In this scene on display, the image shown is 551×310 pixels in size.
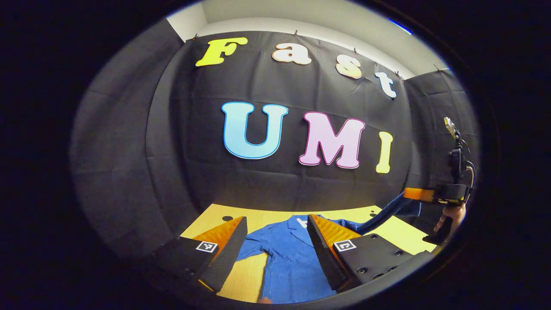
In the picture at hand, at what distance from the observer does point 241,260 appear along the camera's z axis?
0.33 meters

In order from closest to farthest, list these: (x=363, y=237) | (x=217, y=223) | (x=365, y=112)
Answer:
(x=363, y=237) → (x=217, y=223) → (x=365, y=112)

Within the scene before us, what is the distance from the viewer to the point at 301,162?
68.4 centimetres

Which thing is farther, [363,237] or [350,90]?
[350,90]

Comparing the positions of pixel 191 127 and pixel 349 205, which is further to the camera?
pixel 349 205

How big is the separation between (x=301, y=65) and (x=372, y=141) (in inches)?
25.38

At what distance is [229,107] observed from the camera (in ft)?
1.97

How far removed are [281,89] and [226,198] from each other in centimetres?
72.6

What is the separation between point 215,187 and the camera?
68.9 centimetres

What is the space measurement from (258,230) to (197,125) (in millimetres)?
652

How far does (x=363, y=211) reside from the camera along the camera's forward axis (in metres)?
0.71

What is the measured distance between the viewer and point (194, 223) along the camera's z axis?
18.87 inches

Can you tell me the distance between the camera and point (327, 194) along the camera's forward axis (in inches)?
28.91

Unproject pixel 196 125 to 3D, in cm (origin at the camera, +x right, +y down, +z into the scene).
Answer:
(-40.8, -19.0, 60.9)

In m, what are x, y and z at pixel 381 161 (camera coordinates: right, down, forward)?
(0.672, 0.021, 0.695)

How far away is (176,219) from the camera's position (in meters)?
0.63

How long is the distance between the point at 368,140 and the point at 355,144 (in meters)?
0.10

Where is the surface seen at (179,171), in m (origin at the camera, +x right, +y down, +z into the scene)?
(-0.561, 0.084, 0.653)

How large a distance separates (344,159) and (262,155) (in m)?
0.44

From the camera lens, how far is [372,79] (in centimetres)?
61.0

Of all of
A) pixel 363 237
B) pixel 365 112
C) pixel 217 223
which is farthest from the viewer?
pixel 365 112

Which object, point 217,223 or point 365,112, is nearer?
point 217,223

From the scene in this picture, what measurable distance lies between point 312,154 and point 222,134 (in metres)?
0.46
